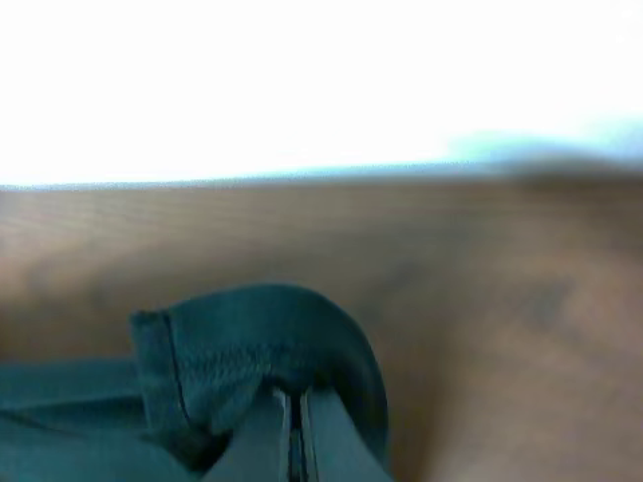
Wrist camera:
Does the spot at pixel (421, 352) lie farther from the camera than the spot at pixel (291, 435)? True or false?
Answer: True.
I want to know how far the spot at pixel (148, 221) is from the camera. [meters] Use a full sentence.
Answer: The spot at pixel (148, 221) appears at a camera distance of 0.374 metres.
How far off is the spot at pixel (426, 238) from whoever took this picture, in meters? Use a full sentence.
Answer: In this image, the depth of the spot at pixel (426, 238) is roughly 0.278 metres.
Let me know how far beyond the spot at pixel (574, 157) the spot at pixel (95, 352) sits along the viewing direction. [meters] Use a full sentence.
Answer: Taking the spot at pixel (574, 157) as the reference, the spot at pixel (95, 352) is farther away by 0.099 metres.
